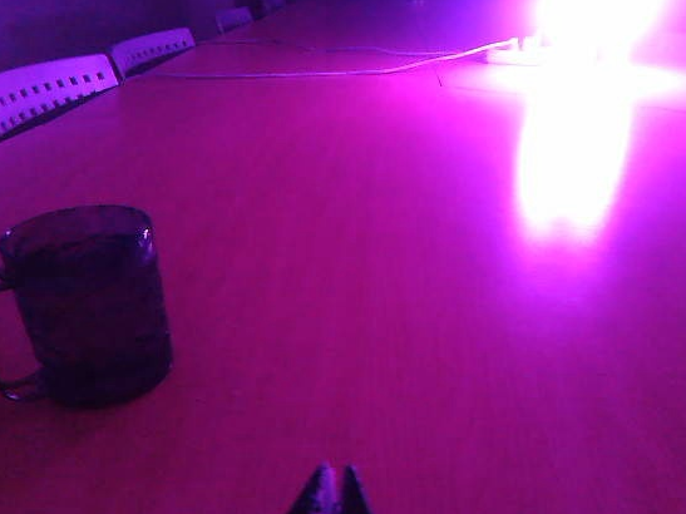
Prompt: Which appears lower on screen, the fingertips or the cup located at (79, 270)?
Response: In the shot, the fingertips appear lower than the cup located at (79, 270).

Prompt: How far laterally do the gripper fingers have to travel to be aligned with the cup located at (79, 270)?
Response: Probably 15.1 cm left.

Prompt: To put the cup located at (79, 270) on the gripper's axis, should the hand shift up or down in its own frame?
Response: Move the gripper down.

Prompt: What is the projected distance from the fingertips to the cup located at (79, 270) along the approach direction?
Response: 18.2 cm in the pointing direction.

